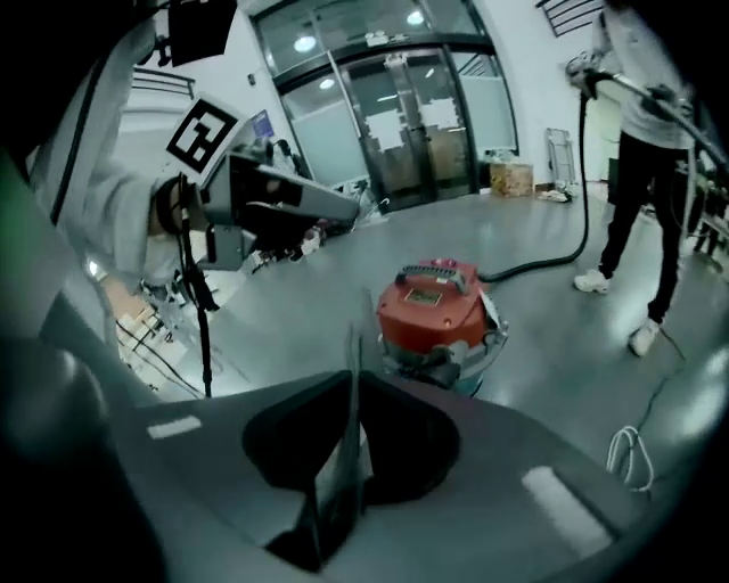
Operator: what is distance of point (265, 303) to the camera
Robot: The depth is 1.64 meters.
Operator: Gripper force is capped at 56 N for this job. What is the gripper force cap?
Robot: The gripper force cap is 56 N.
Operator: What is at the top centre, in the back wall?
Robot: It is a set of glass double doors with dark frames.
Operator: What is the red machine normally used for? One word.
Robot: Cleaning
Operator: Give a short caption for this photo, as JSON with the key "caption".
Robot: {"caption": "Fisheye view from a gripper of a person using a red vacuum cleaner on a grey floor"}
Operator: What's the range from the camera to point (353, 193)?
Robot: Estimated at 2.64 meters.
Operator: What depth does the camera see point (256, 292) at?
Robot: The depth is 1.96 meters.
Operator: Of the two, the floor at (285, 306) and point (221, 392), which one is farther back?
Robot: The farther one is the floor at (285, 306).
